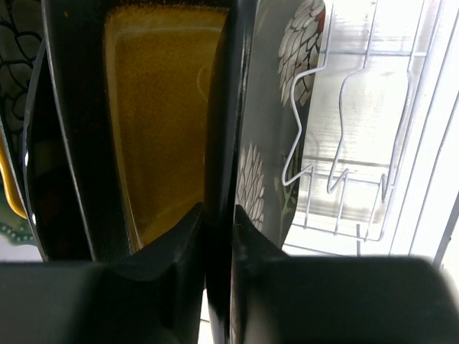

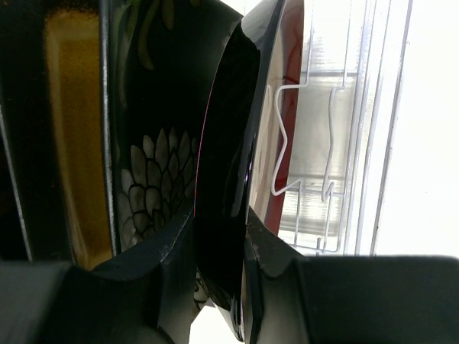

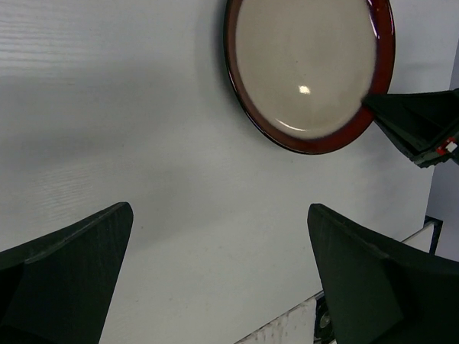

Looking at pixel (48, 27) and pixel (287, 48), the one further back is pixel (287, 48).
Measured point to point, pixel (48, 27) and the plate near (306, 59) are 21.9 centimetres apart.
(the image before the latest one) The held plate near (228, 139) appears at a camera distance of 10.8 centimetres.
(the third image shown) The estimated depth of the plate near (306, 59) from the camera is 29.4 centimetres.
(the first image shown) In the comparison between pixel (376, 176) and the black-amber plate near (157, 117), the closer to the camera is the black-amber plate near (157, 117).
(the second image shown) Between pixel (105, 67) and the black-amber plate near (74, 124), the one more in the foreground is pixel (105, 67).
